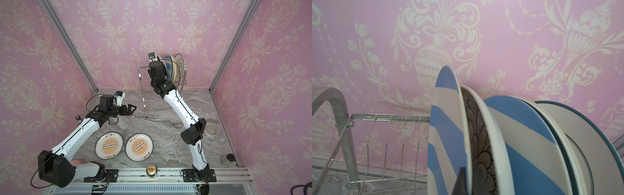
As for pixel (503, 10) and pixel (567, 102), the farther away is pixel (567, 102).
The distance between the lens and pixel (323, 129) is 41.3 centimetres.
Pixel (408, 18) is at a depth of 26.6 centimetres.
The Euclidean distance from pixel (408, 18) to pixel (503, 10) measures 17.5 centimetres.
